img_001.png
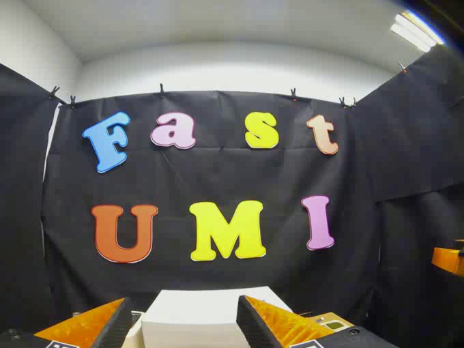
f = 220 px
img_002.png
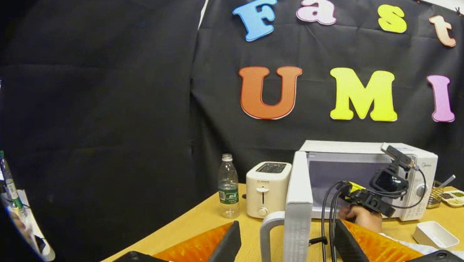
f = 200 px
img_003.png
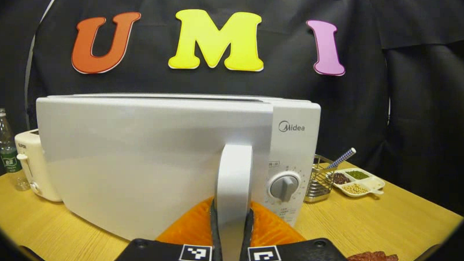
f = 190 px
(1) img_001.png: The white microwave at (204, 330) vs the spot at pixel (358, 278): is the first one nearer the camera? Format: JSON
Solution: {"result": true}
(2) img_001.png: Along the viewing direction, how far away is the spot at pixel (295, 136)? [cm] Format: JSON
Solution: {"result_cm": 110.2}
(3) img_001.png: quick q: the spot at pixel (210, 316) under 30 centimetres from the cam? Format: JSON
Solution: {"result": false}
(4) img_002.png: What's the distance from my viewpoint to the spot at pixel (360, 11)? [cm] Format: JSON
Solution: {"result_cm": 72.8}
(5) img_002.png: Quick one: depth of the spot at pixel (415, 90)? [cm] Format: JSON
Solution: {"result_cm": 64.2}
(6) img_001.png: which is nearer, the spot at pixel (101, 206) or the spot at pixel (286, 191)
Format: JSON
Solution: {"result": "spot at pixel (101, 206)"}
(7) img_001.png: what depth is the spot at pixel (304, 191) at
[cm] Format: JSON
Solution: {"result_cm": 101.6}
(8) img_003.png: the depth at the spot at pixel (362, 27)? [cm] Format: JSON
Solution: {"result_cm": 61.7}
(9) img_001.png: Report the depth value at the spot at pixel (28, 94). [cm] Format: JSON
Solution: {"result_cm": 63.0}
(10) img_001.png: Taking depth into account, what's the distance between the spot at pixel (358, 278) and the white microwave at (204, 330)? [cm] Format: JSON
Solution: {"result_cm": 90.9}
